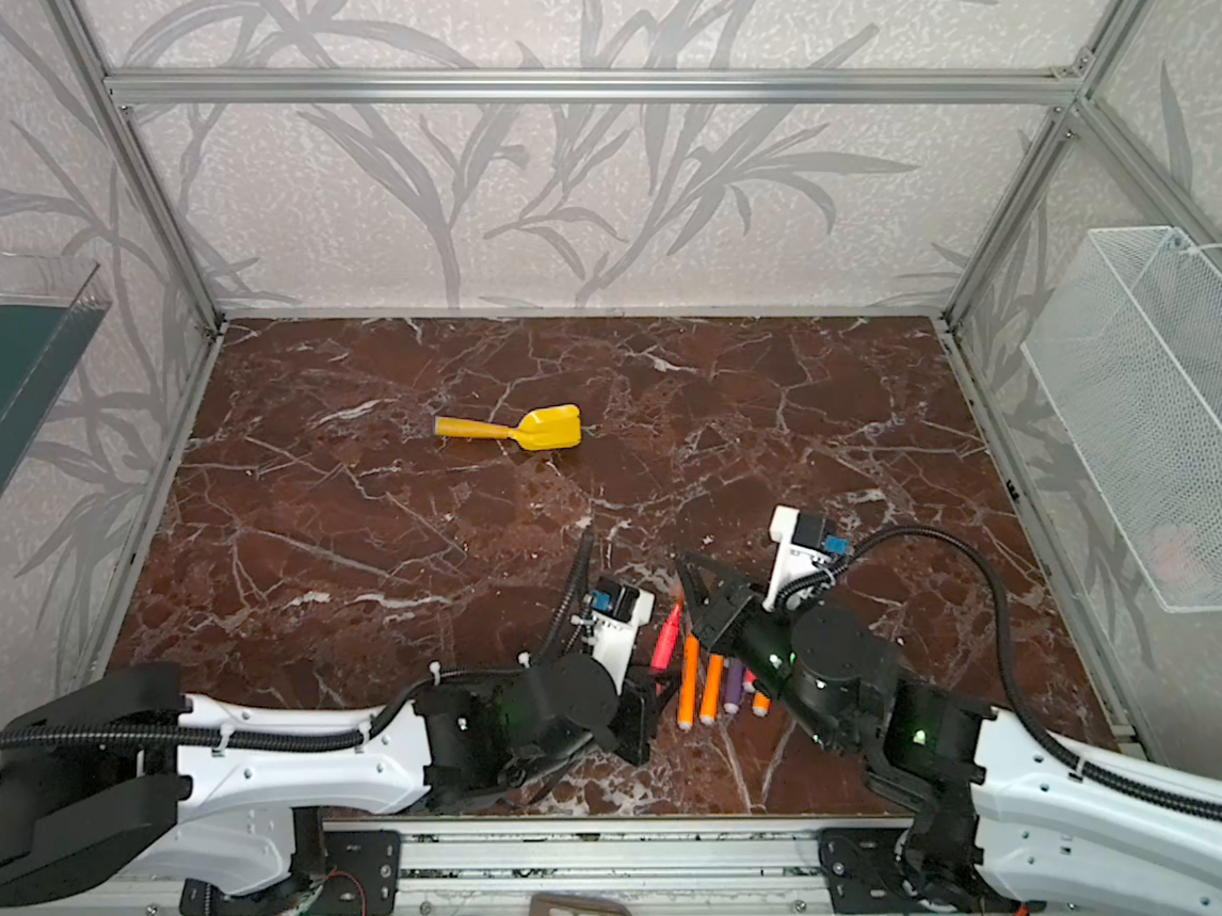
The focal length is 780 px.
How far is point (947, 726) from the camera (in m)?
0.572
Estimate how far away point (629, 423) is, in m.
1.109
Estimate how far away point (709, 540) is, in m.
0.991
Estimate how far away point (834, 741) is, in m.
0.611
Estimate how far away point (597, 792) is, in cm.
80.5
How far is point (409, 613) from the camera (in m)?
0.929
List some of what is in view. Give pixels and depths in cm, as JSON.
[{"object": "aluminium front rail", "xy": [878, 871], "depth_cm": 74.6}, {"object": "yellow toy shovel", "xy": [549, 427], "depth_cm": 109.9}]
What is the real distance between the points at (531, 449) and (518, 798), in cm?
42.9
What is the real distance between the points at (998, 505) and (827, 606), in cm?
58.0
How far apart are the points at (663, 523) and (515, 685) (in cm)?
45.9
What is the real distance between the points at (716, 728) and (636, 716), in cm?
23.5
